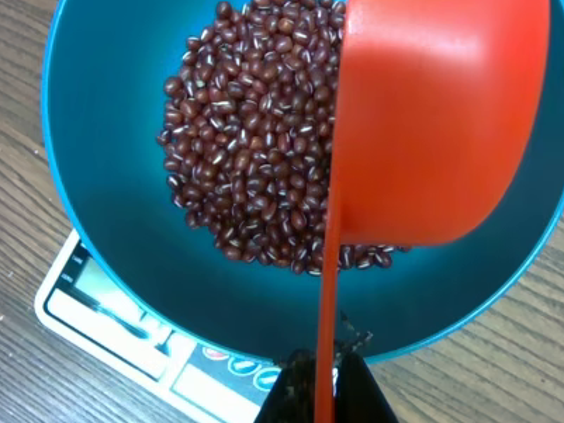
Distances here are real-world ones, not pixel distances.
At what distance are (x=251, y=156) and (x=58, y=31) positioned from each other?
75mm

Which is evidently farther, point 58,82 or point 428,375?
point 428,375

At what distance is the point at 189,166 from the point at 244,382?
0.353 feet

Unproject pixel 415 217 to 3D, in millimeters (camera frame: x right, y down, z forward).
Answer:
(29, 1, 97)

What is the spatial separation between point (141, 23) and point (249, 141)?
0.06 m

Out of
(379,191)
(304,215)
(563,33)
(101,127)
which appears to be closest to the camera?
(379,191)

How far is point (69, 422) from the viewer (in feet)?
0.81

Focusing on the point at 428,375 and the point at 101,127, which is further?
the point at 428,375

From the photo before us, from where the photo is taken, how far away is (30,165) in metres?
0.25

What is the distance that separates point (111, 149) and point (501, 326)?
0.20 metres

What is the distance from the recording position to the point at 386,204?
0.315 feet

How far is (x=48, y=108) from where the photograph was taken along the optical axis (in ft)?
0.48

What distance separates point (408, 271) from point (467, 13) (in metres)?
0.12

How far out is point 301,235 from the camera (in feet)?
0.62

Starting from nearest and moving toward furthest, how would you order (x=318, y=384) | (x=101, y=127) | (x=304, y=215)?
(x=318, y=384), (x=101, y=127), (x=304, y=215)

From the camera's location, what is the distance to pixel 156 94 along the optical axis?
189 millimetres

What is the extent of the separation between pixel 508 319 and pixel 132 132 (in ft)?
0.66

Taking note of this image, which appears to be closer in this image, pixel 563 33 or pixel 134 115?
pixel 563 33

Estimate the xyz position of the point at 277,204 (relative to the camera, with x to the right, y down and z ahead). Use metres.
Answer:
(-0.001, -0.003, 0.185)

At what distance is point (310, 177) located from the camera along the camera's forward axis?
182 millimetres

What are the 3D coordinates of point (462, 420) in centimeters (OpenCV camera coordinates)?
(9.4, 11.0, 23.0)

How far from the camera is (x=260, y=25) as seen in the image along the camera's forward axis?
193mm

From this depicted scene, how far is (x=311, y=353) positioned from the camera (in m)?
0.14
